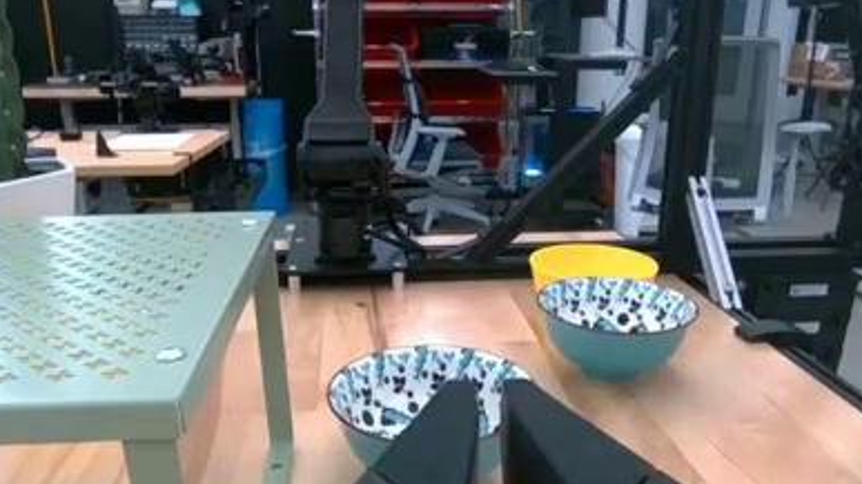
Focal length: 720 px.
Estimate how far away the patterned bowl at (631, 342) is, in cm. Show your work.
Physical size ≈ 9.5 cm
Edges: (549, 328), (687, 328)
Apparent size = 687 − 549 = 138 px
Depth = focal length × physical size ÷ apparent size = 720 × 9.5 ÷ 138 = 49.6 cm
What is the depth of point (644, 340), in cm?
49.1
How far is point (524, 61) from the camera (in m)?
3.733
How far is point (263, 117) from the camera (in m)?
4.278
